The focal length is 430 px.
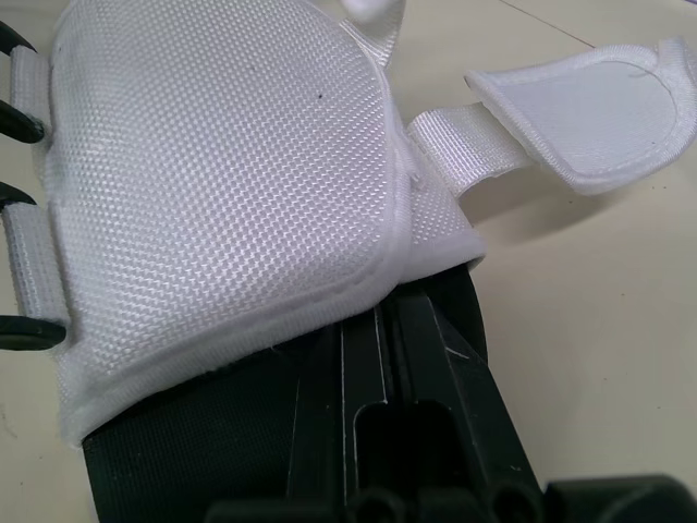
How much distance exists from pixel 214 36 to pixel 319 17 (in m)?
0.027

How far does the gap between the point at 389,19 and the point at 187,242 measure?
82mm

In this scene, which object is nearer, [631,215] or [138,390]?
[138,390]

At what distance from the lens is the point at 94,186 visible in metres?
0.078

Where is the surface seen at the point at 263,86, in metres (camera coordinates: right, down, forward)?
(-0.018, -0.036, 0.088)

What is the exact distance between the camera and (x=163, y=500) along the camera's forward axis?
0.075 meters

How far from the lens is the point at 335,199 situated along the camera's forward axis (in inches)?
3.03

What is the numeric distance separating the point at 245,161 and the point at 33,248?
1.60 inches

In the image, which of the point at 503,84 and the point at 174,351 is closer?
the point at 174,351

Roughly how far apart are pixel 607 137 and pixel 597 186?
17 millimetres

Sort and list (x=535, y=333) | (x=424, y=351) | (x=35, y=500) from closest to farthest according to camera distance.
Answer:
(x=424, y=351), (x=35, y=500), (x=535, y=333)

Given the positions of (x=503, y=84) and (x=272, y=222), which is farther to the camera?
(x=503, y=84)

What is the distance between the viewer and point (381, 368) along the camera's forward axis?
0.209ft

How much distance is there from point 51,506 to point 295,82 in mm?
105

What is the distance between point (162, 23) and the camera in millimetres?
90

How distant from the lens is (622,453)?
0.105 metres

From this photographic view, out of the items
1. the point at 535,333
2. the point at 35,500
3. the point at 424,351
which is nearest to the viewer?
the point at 424,351

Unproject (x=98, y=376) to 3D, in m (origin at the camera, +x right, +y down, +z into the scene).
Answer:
(-0.041, 0.018, 0.068)

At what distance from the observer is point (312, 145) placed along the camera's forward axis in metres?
0.083

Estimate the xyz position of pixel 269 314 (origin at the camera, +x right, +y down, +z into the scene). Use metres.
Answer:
(-0.013, 0.008, 0.068)

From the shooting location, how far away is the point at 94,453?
7.7 cm

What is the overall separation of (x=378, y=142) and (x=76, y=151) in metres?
0.059

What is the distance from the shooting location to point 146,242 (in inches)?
2.86
